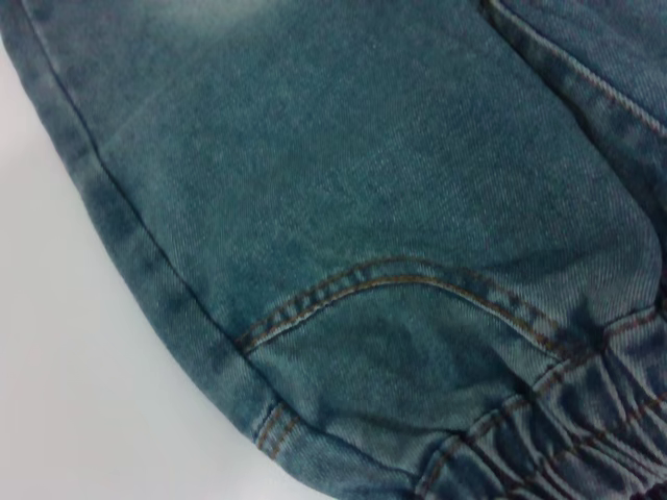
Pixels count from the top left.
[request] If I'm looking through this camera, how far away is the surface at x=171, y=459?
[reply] 22.6 cm
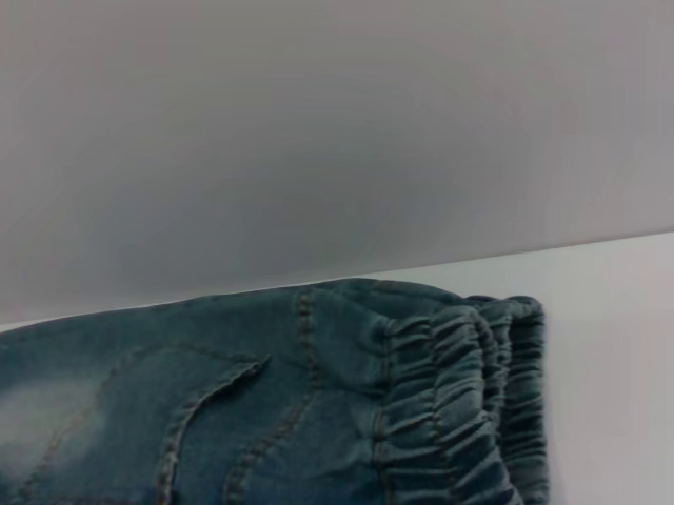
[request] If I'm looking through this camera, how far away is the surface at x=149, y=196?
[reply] 42.1 cm
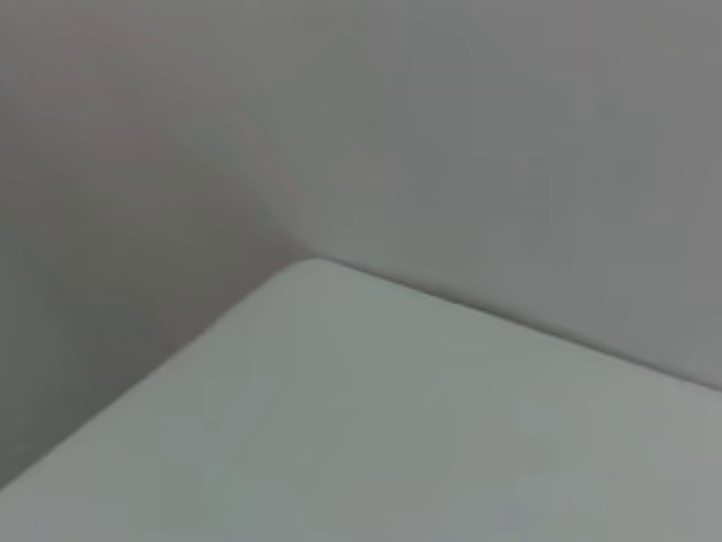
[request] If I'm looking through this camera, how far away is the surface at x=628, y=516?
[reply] 61.8 cm
